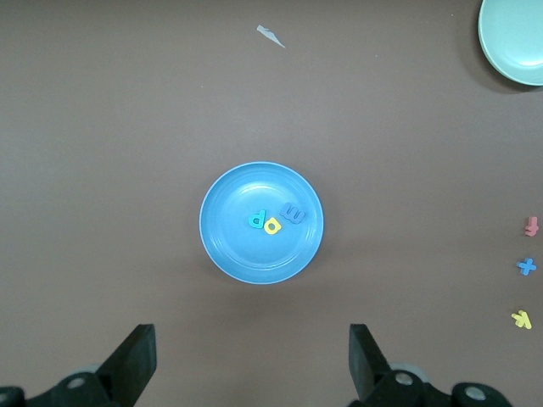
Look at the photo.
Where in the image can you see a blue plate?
(246, 254)
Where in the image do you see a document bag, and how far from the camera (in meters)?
Not visible
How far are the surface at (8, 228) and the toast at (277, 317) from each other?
Not in the image
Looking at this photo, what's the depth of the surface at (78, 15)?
Around 0.516 m
